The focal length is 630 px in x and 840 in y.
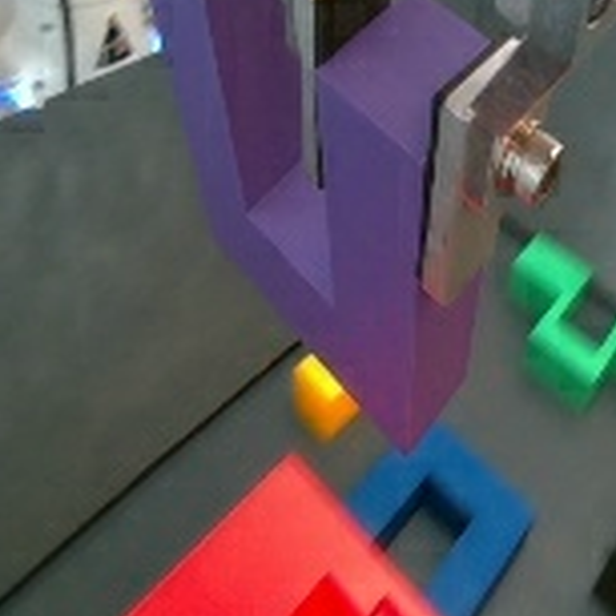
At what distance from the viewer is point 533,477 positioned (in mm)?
482

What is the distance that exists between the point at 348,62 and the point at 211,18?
1.82 inches

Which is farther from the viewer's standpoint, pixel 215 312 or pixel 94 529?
pixel 215 312

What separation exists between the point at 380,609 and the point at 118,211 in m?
0.28

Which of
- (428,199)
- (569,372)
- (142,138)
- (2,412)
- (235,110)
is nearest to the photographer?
(428,199)

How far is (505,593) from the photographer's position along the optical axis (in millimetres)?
424

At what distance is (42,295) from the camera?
0.43 m

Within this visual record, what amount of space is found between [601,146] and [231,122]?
0.55 m

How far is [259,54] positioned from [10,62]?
0.52 metres

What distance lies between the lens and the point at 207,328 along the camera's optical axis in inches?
19.72

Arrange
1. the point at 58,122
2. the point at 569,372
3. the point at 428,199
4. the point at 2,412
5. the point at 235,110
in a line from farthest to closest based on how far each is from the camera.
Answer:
the point at 569,372
the point at 58,122
the point at 2,412
the point at 235,110
the point at 428,199

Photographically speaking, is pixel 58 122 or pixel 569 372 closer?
pixel 58 122

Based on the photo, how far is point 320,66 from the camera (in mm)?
135

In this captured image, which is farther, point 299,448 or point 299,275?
point 299,448

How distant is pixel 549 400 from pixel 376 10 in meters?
0.45

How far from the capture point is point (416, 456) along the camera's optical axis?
1.484ft

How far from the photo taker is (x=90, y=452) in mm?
446

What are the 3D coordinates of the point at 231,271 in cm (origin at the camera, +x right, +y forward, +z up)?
(-6.0, 51.5, 2.2)

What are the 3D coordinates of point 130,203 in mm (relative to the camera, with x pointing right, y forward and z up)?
(-127, 469, 57)

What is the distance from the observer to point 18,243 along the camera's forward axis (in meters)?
0.43

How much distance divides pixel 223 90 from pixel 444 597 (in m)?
0.30

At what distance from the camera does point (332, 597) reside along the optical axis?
1.227ft

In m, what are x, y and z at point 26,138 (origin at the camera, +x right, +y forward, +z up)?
(-0.185, 0.431, 0.084)
